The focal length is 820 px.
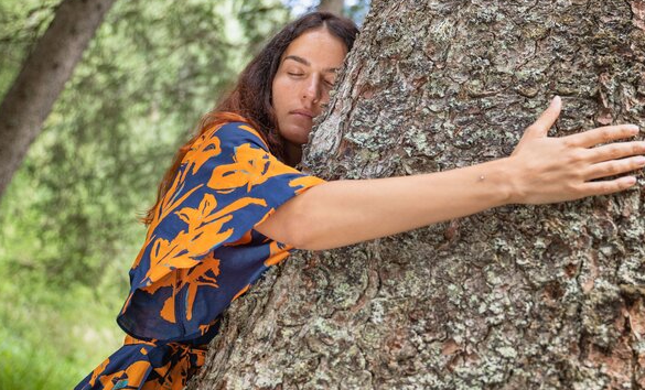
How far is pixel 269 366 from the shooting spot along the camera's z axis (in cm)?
169

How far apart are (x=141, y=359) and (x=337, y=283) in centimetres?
76

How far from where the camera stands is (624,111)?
160cm

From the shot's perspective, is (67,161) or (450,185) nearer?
(450,185)

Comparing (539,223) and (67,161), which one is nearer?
(539,223)

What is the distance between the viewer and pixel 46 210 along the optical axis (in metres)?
8.22

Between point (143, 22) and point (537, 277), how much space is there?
6985mm

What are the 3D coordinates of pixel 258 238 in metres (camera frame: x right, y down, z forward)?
(-0.15, 0.10, 1.89)

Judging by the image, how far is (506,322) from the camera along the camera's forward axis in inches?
60.9

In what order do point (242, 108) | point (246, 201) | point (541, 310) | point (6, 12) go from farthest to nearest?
point (6, 12) > point (242, 108) > point (246, 201) > point (541, 310)

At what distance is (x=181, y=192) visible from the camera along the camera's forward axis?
78.2 inches

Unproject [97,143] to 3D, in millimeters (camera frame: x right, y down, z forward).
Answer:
(-2169, -497, 8038)

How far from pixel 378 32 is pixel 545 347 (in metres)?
0.80

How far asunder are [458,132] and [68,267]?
23.8 ft

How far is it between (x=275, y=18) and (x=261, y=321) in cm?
645

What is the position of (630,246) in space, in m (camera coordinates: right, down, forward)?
(0.58, 0.10, 1.54)

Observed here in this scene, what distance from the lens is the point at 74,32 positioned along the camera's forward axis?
556cm

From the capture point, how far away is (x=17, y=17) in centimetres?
659

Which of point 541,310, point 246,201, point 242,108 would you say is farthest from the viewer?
point 242,108

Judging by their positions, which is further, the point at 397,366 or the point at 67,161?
the point at 67,161

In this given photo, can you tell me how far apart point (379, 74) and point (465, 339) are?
63cm

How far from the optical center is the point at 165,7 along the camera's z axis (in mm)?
8048

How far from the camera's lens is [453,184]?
1586mm
